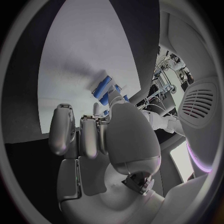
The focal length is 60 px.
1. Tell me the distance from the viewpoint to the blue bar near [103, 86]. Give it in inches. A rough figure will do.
5
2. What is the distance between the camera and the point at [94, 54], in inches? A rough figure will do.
3
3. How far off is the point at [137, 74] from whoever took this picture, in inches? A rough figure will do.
8
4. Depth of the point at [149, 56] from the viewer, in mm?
141
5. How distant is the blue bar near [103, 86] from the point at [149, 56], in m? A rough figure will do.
0.17
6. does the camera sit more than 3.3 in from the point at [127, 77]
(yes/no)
Yes
